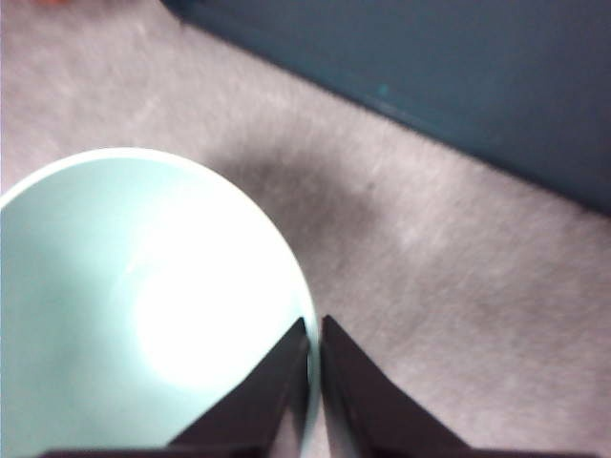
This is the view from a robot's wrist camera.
The spot at pixel [295, 159] lies at roughly 18.4 cm from the camera.
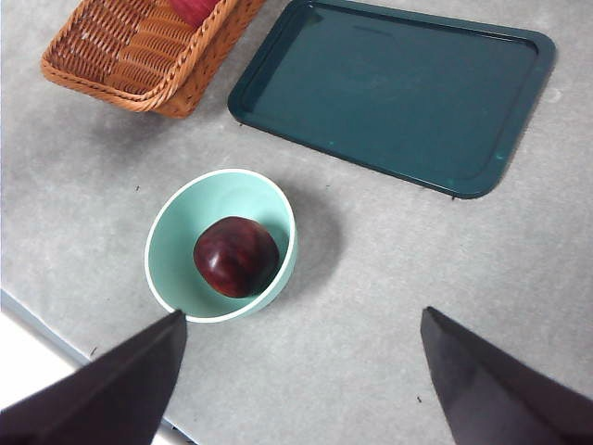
The dark tray at [394, 88] lies at roughly 37.7 cm from the camera.
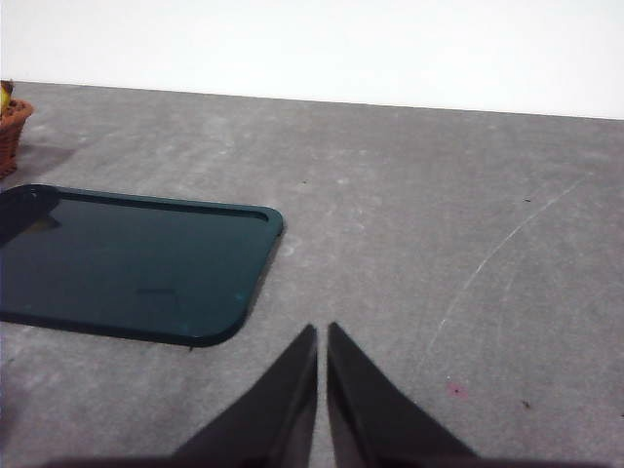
The dark tray at [126, 262] lies at roughly 33.5 cm from the camera.
